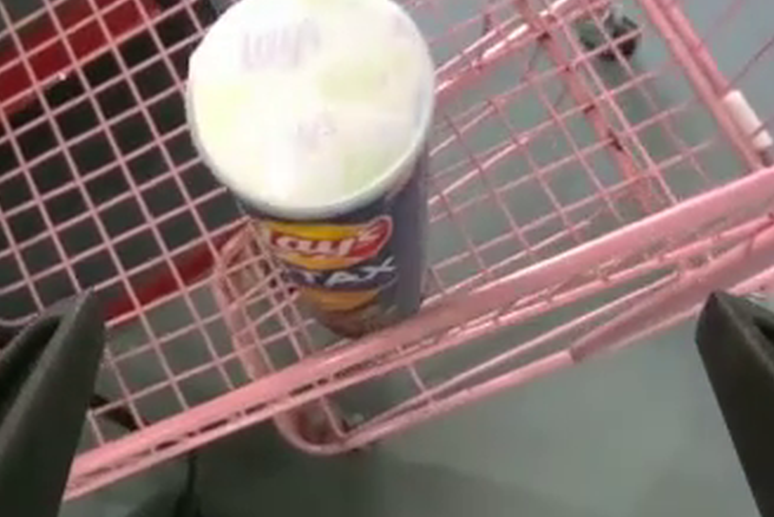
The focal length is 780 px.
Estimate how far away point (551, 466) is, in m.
0.905
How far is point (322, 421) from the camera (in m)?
0.940
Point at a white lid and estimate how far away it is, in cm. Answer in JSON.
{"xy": [310, 69], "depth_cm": 21.6}
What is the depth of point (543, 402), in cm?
90.8
